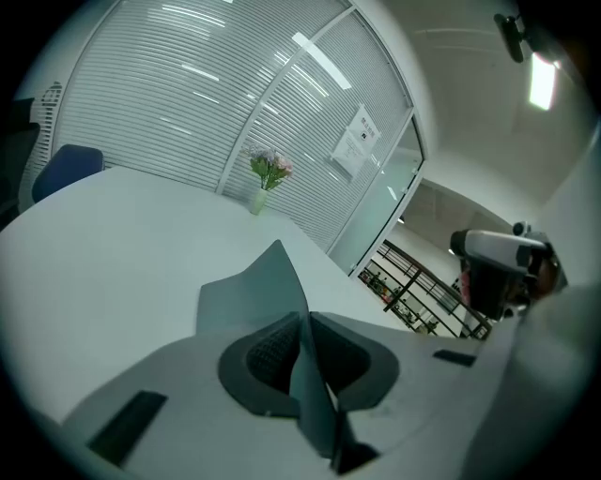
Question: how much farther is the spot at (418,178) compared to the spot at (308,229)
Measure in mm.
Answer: 456mm

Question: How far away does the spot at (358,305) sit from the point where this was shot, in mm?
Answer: 389mm

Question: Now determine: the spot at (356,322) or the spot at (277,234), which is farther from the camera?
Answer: the spot at (277,234)

